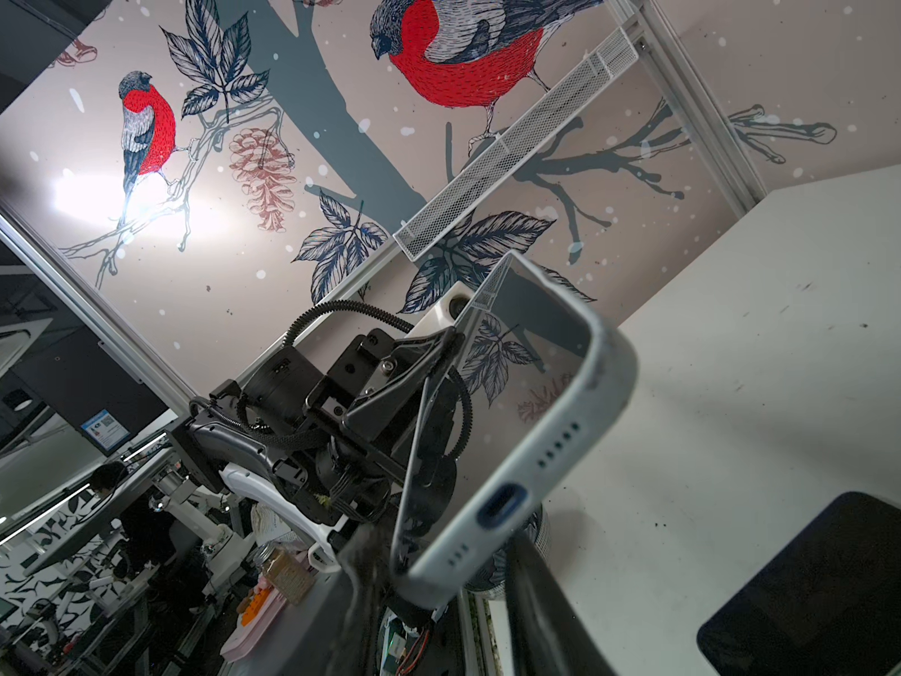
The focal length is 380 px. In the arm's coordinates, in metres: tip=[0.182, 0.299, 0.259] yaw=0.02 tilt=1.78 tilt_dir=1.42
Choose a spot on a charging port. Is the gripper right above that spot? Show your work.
Charging port: at (499, 507)
Spot straight below the gripper: (437, 549)
Error right in the image ~ 0.024 m
Error up in the image ~ -0.018 m (as if seen from straight overhead; perspective puts the point's pixel above the landing spot)
Image right, in the arm's axes = (cos(yaw), sin(yaw)) = (cos(0.02), sin(0.02)) = (1.000, 0.020)
Image up, in the arm's axes = (-sin(yaw), cos(yaw)) = (-0.020, 1.000)
Move = error right * image right + error up * image up = 0.024 * (1.000, 0.020) + (-0.018) * (-0.020, 1.000) = (0.024, -0.018) m
Target = tip + move = (0.182, 0.299) + (0.024, -0.018) = (0.206, 0.281) m
Length of the move = sqrt(0.024**2 + (-0.018)**2) = 0.030 m
Lined up (within 0.02 m)? 0.030 >= 0.02, so no
